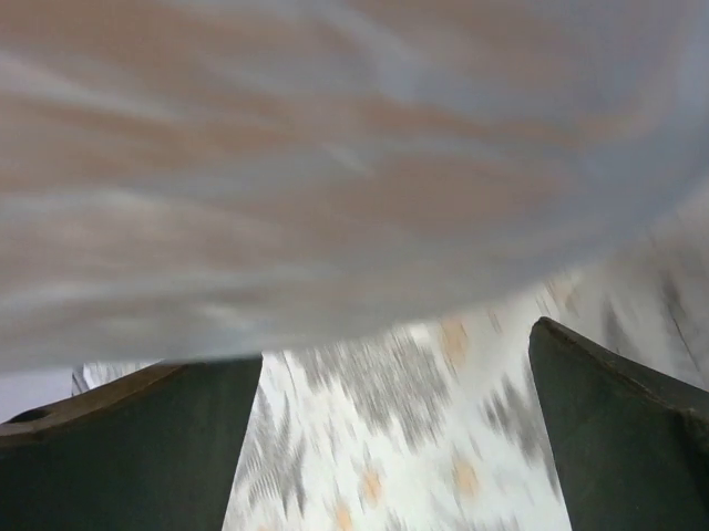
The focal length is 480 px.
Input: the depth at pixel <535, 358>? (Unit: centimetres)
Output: About 13.9 centimetres
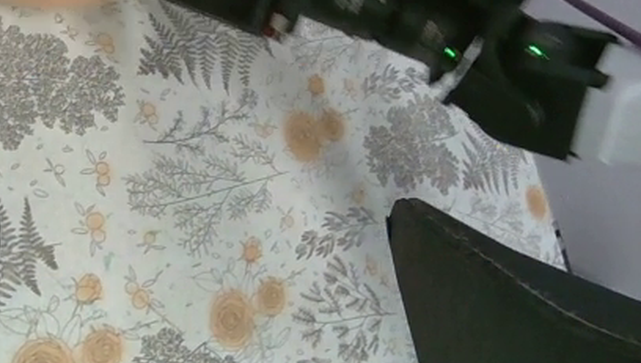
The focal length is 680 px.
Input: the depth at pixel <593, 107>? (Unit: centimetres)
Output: About 40.8 centimetres
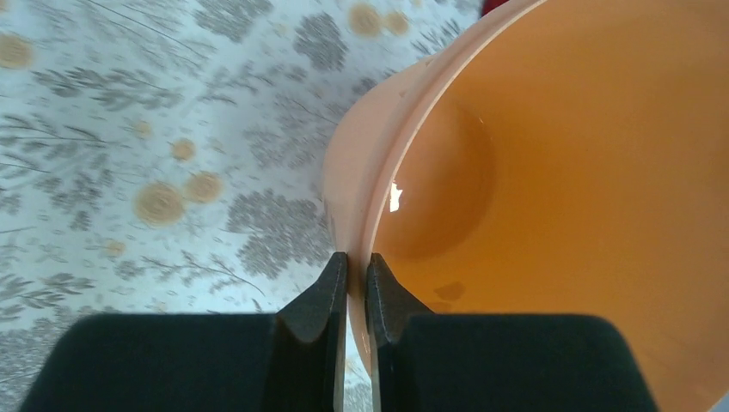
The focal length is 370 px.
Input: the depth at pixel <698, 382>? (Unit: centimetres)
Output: About 19.9 centimetres
